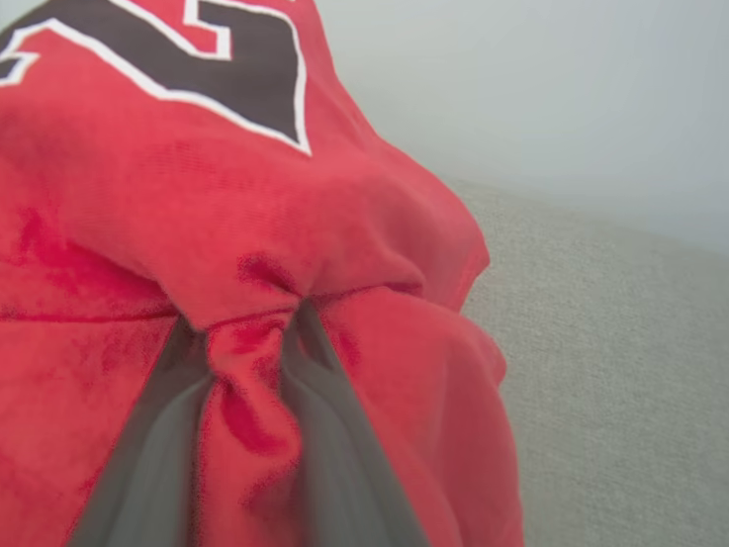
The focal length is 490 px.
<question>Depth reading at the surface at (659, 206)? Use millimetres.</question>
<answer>532 mm</answer>
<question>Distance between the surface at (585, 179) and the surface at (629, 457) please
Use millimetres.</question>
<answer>341 mm</answer>
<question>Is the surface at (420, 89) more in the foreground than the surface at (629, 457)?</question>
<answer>no</answer>
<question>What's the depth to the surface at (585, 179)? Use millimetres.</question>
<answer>530 mm</answer>
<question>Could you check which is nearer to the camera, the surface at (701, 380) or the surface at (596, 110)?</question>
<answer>the surface at (701, 380)</answer>
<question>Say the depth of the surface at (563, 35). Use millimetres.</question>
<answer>440 mm</answer>
